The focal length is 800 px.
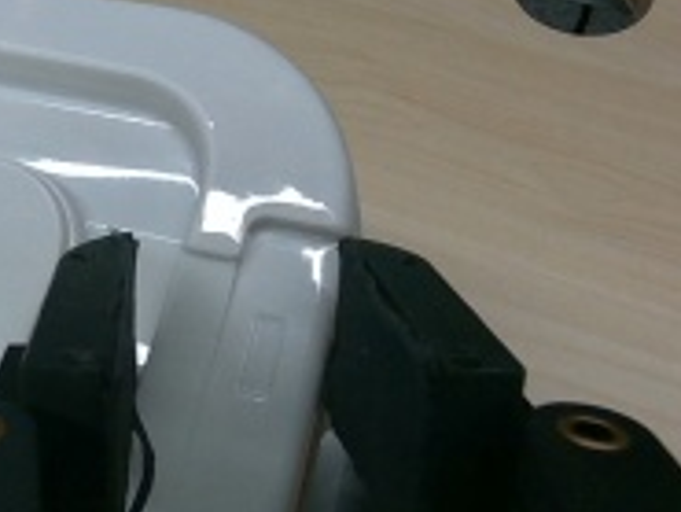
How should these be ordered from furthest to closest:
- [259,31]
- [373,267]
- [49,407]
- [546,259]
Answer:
[259,31]
[546,259]
[373,267]
[49,407]

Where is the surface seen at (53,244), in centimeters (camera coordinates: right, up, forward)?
(-4.0, 0.2, 10.7)

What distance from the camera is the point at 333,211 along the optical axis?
3.92 inches

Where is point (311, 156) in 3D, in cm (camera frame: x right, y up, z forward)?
(-0.4, 1.3, 10.3)

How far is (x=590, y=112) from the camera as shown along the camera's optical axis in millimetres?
297

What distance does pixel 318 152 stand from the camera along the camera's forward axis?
104 millimetres

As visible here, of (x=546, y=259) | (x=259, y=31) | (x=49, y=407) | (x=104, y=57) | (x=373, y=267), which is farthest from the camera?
(x=259, y=31)

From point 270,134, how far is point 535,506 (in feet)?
0.186

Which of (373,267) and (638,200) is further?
(638,200)

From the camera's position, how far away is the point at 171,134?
11.6 cm

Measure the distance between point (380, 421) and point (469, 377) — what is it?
1.3 cm

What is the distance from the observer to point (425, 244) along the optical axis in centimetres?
26.8

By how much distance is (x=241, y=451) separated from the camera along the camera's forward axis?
3.40 inches

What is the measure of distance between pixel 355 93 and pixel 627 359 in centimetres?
12.4

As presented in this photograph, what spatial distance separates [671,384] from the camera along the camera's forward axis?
0.252m

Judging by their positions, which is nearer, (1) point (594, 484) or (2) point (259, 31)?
(1) point (594, 484)

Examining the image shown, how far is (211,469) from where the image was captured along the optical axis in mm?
85

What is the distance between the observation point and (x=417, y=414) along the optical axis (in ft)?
0.252

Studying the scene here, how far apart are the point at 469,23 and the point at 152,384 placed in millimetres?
256

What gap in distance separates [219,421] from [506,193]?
0.676 ft

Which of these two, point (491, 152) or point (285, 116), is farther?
point (491, 152)

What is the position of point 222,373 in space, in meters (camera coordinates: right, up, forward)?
(-0.013, -0.013, 0.090)

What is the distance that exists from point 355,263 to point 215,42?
0.150 ft
